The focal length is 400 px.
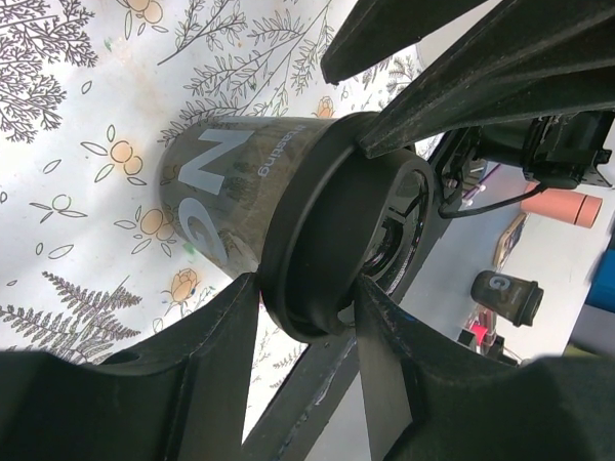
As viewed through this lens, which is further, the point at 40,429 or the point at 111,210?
the point at 111,210

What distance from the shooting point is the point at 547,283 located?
7.308 feet

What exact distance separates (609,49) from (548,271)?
99.58 inches

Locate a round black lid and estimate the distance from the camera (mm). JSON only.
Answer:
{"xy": [315, 242], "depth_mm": 125}

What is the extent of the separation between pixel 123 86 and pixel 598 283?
2627 millimetres

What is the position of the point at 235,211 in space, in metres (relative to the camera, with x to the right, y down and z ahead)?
(-0.026, -0.007, 0.145)

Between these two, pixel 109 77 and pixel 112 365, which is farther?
pixel 109 77

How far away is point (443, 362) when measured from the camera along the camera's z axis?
0.07m

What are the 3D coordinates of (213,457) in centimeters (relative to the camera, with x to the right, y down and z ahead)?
(-1.9, 4.6, 8.0)

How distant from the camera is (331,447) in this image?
0.46m

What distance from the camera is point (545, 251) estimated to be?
2306mm

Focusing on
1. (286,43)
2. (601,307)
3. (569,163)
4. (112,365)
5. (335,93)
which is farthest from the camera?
(601,307)

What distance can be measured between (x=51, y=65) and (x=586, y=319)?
265.6 centimetres

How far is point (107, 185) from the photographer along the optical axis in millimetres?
171

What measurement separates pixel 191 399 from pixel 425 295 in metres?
0.52

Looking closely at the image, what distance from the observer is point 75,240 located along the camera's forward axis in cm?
16.7

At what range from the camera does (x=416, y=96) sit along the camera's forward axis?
10.3 cm

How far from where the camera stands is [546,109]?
0.12 m
